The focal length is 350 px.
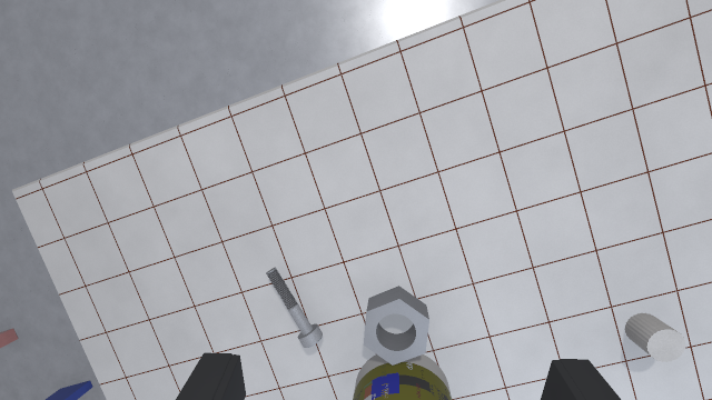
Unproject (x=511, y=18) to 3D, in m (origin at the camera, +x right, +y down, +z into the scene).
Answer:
(0.089, -0.104, 0.200)

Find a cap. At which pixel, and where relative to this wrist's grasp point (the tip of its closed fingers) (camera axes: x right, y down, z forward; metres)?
[655,337], offset (0.160, 0.029, 0.102)

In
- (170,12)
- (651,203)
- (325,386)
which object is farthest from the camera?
(170,12)

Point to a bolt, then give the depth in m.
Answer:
(296, 311), 0.230 m

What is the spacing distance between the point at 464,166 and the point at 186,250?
196 millimetres

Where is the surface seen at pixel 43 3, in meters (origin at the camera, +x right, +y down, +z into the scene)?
(-1.056, -0.665, 1.182)

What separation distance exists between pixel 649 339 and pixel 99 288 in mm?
360

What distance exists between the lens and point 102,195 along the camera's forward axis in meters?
0.245

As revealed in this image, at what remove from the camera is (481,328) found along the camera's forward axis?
229mm

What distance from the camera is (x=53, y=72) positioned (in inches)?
47.82

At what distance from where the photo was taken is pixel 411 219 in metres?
0.224

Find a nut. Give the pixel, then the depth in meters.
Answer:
[396,342], 0.225 meters

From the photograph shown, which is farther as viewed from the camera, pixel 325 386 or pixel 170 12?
pixel 170 12

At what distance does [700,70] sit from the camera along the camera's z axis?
0.194 metres

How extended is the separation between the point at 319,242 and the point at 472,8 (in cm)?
107.2

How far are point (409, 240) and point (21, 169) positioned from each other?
165.6cm

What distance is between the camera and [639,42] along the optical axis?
0.195 m

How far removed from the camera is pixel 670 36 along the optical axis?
0.632 feet

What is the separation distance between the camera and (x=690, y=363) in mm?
218

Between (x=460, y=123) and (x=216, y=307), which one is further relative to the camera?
(x=216, y=307)
